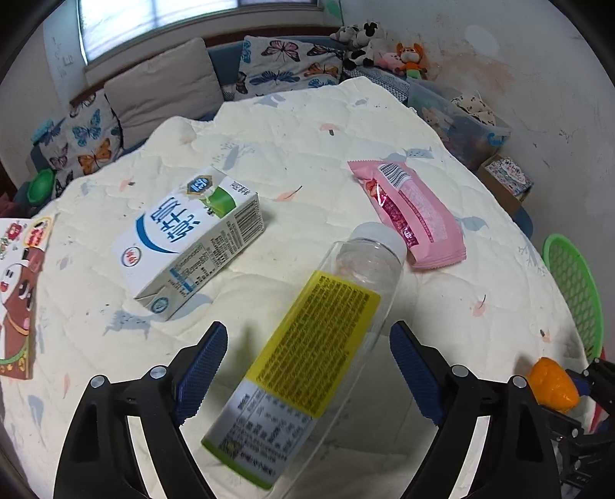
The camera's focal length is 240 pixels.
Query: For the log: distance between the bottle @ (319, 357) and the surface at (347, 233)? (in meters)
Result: 0.118 meters
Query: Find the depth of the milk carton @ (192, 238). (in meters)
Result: 0.132 meters
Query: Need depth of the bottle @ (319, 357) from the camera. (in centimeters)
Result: 8.8 centimeters
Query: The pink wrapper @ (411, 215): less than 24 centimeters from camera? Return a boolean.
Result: True
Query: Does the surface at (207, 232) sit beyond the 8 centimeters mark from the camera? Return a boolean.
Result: True
